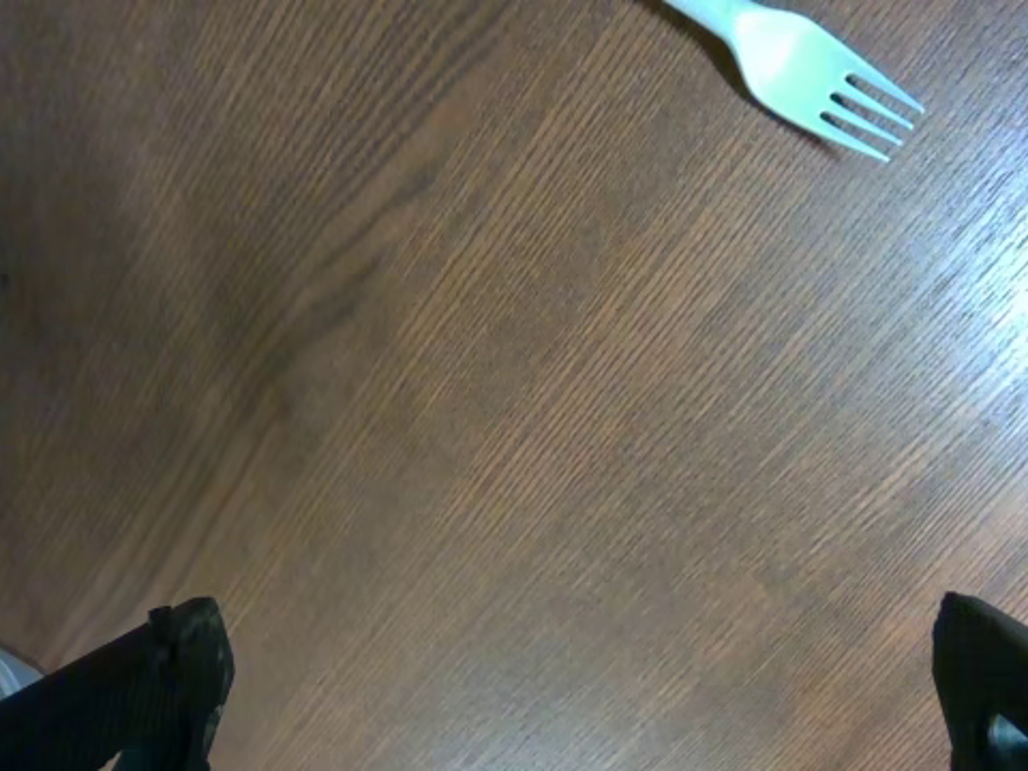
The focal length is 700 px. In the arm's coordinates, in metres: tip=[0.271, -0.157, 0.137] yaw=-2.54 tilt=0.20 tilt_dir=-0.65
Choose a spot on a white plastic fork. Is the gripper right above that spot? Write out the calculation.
White plastic fork: at (799, 67)
Where the gripper would land: (593, 384)
Offset right in the picture ≈ 0.061 m
Offset up in the picture ≈ 0.099 m
Picture right, in the arm's axes = (cos(yaw), sin(yaw)) = (cos(-2.54), sin(-2.54)) = (-0.824, -0.566)
Picture up, in the arm's axes = (-sin(yaw), cos(yaw)) = (0.566, -0.824)
Move = offset right × picture right + offset up × picture up = 0.061 × (-0.824, -0.566) + 0.099 × (0.566, -0.824) = (0.006, -0.116) m
Goal = tip + move = (0.271, -0.157) + (0.006, -0.116) = (0.277, -0.273) m
Distance to move = √(0.006² + (-0.116)²) = 0.116 m
Lined up (within 0.02 m)? 0.116 ≥ 0.02, so no
